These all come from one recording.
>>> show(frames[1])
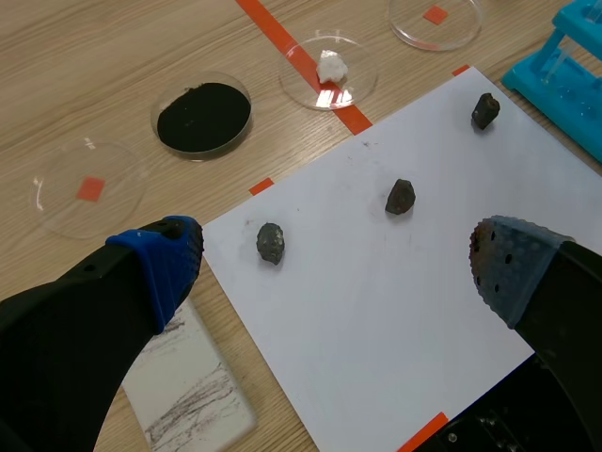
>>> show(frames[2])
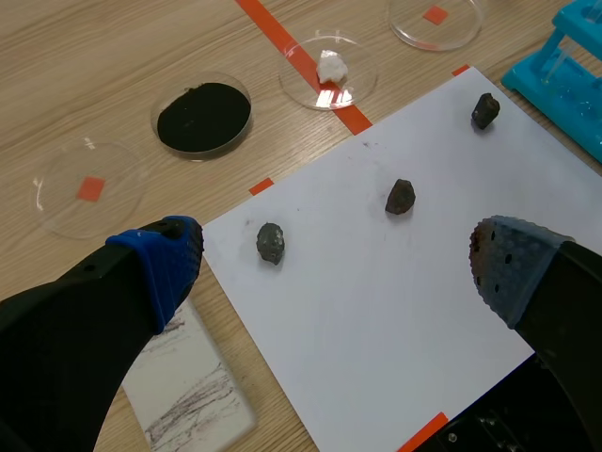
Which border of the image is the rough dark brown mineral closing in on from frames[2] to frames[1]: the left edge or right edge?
left edge
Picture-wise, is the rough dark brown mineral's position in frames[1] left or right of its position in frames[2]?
left
